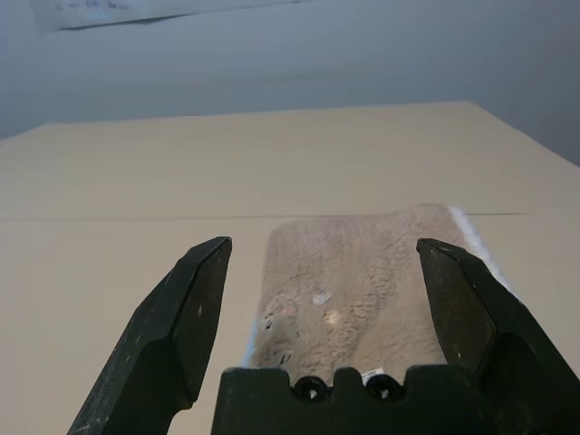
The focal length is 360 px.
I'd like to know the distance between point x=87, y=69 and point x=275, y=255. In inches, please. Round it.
46 inches

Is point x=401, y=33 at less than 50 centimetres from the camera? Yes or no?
no

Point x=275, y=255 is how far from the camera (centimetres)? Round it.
36 centimetres

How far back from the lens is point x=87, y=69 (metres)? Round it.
1.16 metres

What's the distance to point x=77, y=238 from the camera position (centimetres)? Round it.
43 centimetres

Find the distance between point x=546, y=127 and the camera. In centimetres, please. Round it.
113 centimetres

